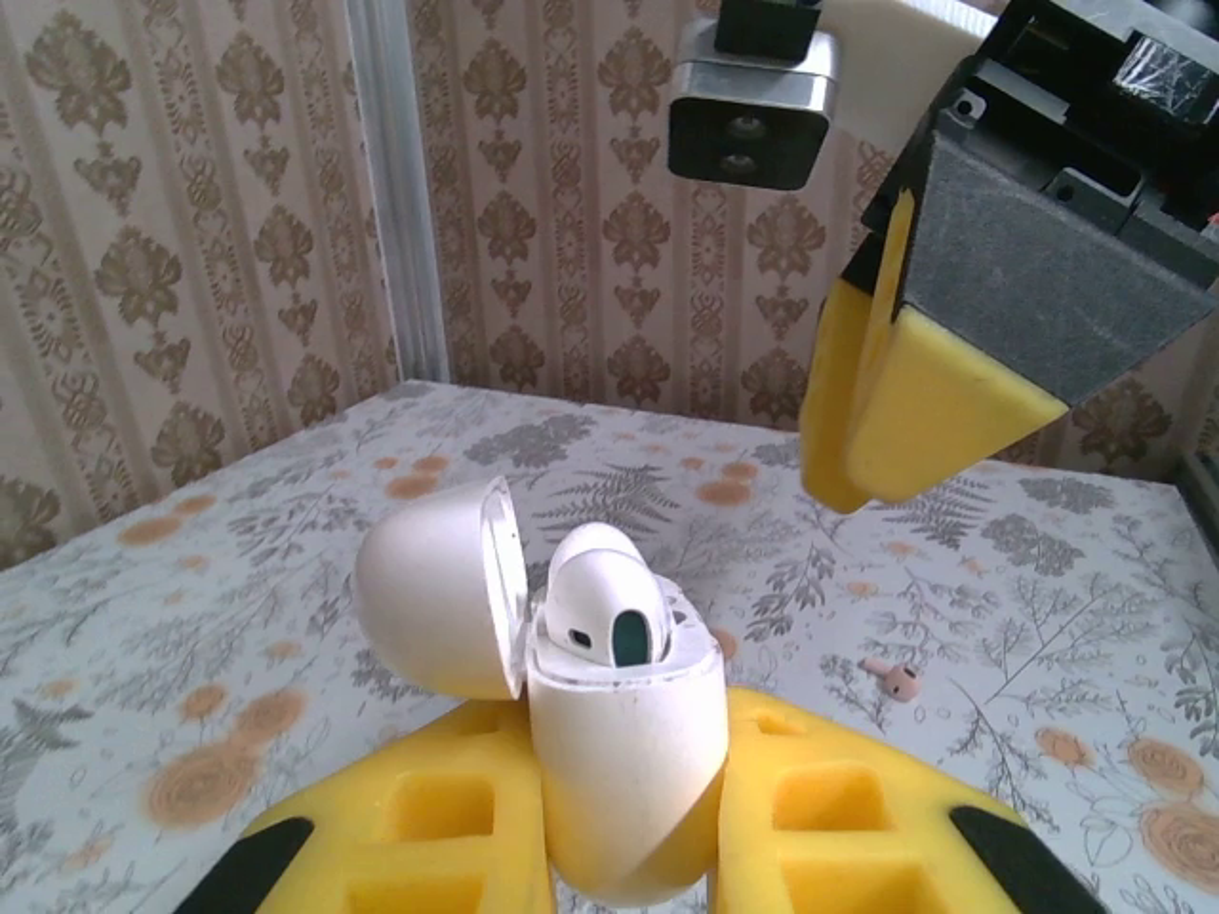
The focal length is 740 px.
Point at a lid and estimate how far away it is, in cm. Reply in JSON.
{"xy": [442, 581], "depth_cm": 6.9}
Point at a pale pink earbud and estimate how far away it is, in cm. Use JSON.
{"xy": [899, 680], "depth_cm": 34.8}
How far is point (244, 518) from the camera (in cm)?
53.4
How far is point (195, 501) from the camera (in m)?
0.562
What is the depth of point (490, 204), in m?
0.751
